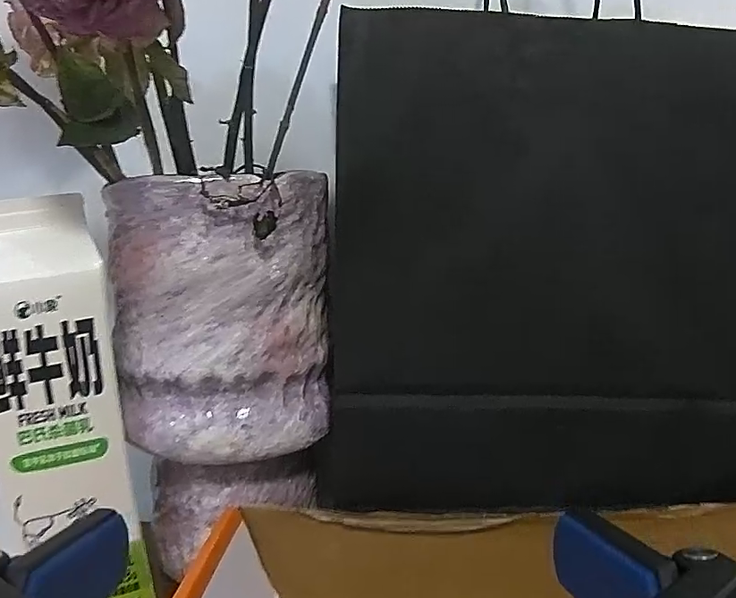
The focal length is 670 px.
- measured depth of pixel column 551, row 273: 32 centimeters
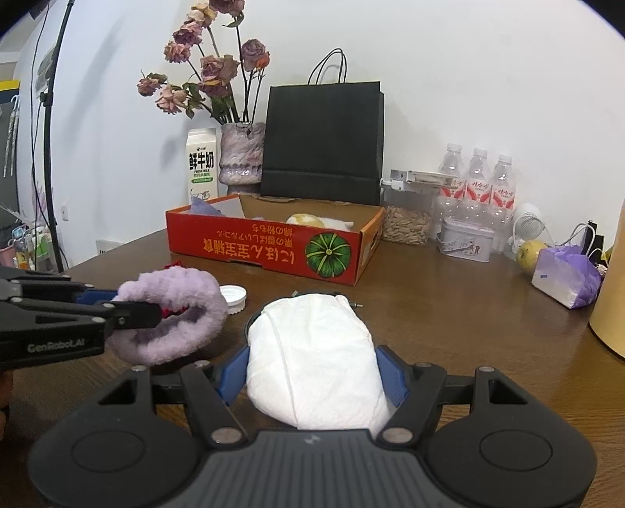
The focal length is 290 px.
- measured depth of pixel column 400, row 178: 52 centimeters
